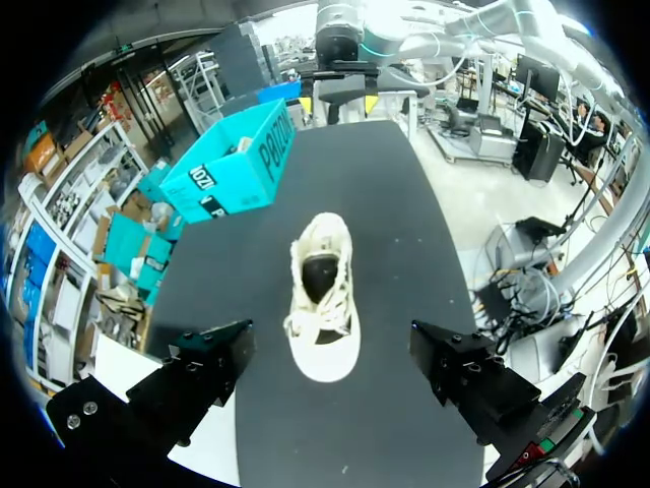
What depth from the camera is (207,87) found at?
7.443ft

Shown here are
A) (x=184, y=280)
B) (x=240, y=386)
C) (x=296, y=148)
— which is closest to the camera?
(x=240, y=386)

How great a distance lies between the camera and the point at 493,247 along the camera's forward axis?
87.6 cm

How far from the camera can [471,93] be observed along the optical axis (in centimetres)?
190.6

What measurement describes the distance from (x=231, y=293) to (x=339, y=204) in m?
0.286

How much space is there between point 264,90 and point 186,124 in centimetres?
261.3

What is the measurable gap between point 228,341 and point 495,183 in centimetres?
199.7

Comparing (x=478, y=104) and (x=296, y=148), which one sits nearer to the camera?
(x=296, y=148)

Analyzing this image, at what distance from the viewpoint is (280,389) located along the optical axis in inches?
10.43

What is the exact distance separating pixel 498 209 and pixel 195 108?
165.53 inches

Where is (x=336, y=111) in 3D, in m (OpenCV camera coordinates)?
(0.035, -0.897, 1.187)

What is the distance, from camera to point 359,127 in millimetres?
661

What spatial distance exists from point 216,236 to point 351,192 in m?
0.340

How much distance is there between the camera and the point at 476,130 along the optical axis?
133.6cm

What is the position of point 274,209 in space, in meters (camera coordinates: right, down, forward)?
(-0.131, -0.093, 0.482)

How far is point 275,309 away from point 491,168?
2.094 m

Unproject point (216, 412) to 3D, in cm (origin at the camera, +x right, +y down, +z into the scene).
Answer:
(-19.0, 26.9, 24.2)

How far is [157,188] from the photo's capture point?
4.895 ft

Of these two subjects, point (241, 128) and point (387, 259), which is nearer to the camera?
point (387, 259)

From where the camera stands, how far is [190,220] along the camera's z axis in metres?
0.518

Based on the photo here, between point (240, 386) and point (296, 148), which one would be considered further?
point (296, 148)

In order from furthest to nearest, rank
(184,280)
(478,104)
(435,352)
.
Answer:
(478,104), (184,280), (435,352)

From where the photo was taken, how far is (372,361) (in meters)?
0.270
